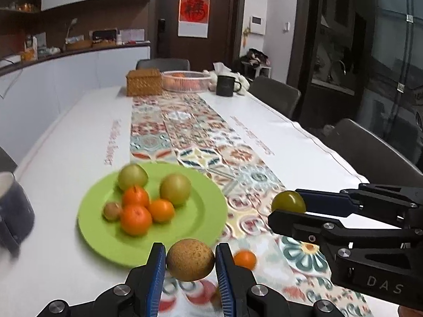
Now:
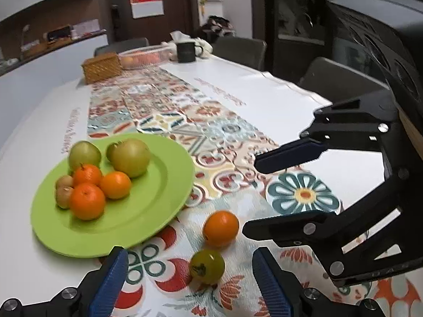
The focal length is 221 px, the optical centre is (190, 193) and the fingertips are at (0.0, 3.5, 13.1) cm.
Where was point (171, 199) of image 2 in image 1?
[205, 232]
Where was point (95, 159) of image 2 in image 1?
[143, 182]
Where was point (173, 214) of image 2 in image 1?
[206, 244]
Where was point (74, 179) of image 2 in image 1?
[125, 198]
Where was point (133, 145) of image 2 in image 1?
[179, 178]
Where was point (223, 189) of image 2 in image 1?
[247, 231]
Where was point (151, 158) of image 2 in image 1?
[191, 192]
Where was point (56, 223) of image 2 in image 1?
[102, 231]
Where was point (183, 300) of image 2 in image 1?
[206, 312]
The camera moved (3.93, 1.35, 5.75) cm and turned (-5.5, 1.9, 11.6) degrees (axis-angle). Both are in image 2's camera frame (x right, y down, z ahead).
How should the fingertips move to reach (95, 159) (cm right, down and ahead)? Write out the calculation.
Match in image 1: (143, 182)
Lens distortion: too large to triangulate
Estimated depth: about 27.6 cm
Right of the camera: about -12.8 cm
Down from the camera: about -4.6 cm
Offset = (right, down, depth) - fingertips = (-12.8, -4.6, 27.6) - (0.0, 3.5, 13.1) = (-12.8, -8.1, 14.5) cm
Between the fingers? no
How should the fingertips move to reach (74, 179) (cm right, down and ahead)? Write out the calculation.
Match in image 1: (125, 198)
Lens distortion: too large to triangulate
Estimated depth: about 24.3 cm
Right of the camera: about -14.1 cm
Down from the camera: about -1.7 cm
Offset = (right, down, depth) - fingertips = (-14.1, -1.7, 24.3) - (0.0, 3.5, 13.1) = (-14.1, -5.2, 11.2) cm
Between the fingers? no
